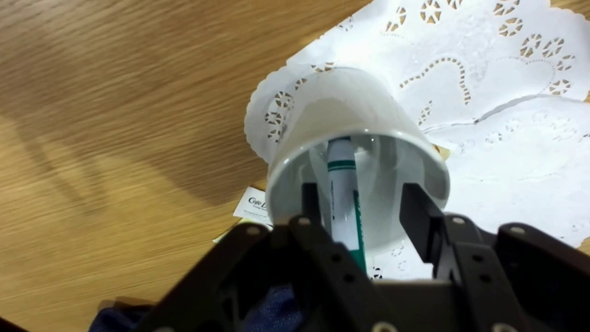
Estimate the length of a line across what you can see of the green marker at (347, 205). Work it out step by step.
Physical size ~ 1.7 cm
Endpoints: (330, 207), (359, 204)
Apparent size = sqrt((359 - 330)**2 + (207 - 204)**2) = 29 px
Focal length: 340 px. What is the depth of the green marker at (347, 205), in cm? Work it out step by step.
Distance = focal length * physical size / apparent size = 340 * 1.7 / 29 = 19.9 cm
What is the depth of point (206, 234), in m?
0.330
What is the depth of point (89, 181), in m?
0.284
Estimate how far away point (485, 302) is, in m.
0.077
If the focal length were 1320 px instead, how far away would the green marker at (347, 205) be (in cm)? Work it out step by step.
Distance = focal length * physical size / apparent size = 1320 * 1.7 / 29 = 77.4 cm
